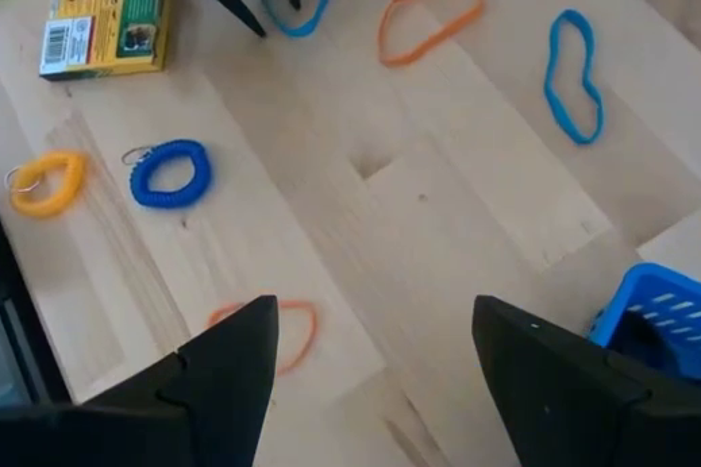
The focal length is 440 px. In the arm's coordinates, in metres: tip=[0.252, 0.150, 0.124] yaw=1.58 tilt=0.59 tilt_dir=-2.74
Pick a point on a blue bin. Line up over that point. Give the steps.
Blue bin: at (692, 336)
Going straight down, the gripper lands at: (421, 318)
Error right in the image: about 0.124 m
Error up in the image: about -0.008 m
Image right, in the arm's axes = (cos(yaw), sin(yaw)) = (cos(1.58), sin(1.58)) = (-0.009, 1.000)
Image up, in the arm's axes = (-sin(yaw), cos(yaw)) = (-1.000, -0.009)
Move = error right * image right + error up * image up = 0.124 * (-0.009, 1.000) + (-0.008) * (-1.000, -0.009) = (0.007, 0.124) m
New position = tip + move = (0.252, 0.150) + (0.007, 0.124) = (0.259, 0.274) m
Length of the move = sqrt(0.007^2 + 0.124^2) = 0.124 m
Already lined up (within 0.02 m)? 0.124 >= 0.02, so no
